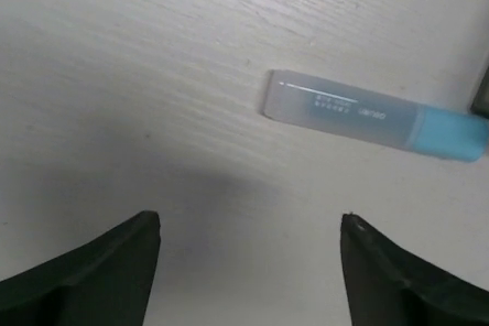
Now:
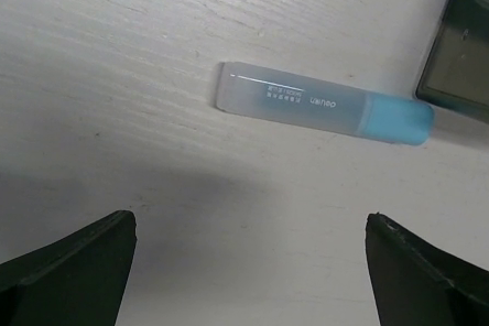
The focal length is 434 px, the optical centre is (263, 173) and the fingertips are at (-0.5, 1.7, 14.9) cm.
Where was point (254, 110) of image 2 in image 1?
[301, 119]
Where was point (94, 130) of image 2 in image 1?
[144, 132]
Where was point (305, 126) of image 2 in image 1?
[353, 137]
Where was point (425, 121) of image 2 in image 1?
[481, 137]
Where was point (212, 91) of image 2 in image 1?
[260, 99]
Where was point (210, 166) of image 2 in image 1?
[255, 173]
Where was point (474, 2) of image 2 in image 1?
out of view
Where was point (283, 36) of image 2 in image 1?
[334, 46]
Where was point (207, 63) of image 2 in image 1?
[257, 70]
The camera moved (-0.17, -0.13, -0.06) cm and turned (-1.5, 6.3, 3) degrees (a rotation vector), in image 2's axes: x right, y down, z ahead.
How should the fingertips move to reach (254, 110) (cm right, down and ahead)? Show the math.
Same point in image 1: (301, 119)
Lens distortion: small
Without the rotation = (301, 119) rotated by (1.5, -6.3, -3) degrees = (250, 107)
Shift in x = 250 - 254 = -4 px, too small to triangulate
Depth by eye ≈ 20.3 cm
Right of the camera = (x - centre x) × depth / focal length = (254 - 263) × 20.3 / 434 = -0.4 cm
Down from the camera = (y - centre y) × depth / focal length = (110 - 173) × 20.3 / 434 = -2.9 cm
From the fingertips = (right, down, depth) - fingertips = (-0.4, -2.9, 20.3) - (-0.5, 1.7, 14.9) = (0.1, -4.6, 5.4) cm
Between the fingers? no
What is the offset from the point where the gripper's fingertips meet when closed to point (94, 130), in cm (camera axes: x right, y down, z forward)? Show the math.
Same point in image 1: (144, 132)
Lens distortion: small
Without the rotation = (144, 132) rotated by (1.5, -6.3, -3) degrees = (88, 127)
Shift in x = 88 - 94 = -6 px, too small to triangulate
Depth by eye ≈ 19.2 cm
Right of the camera = (x - centre x) × depth / focal length = (94 - 263) × 19.2 / 434 = -7.5 cm
Down from the camera = (y - centre y) × depth / focal length = (130 - 173) × 19.2 / 434 = -1.9 cm
From the fingertips = (right, down, depth) - fingertips = (-7.5, -1.9, 19.2) - (-0.5, 1.7, 14.9) = (-7.0, -3.6, 4.3) cm
Between the fingers? no
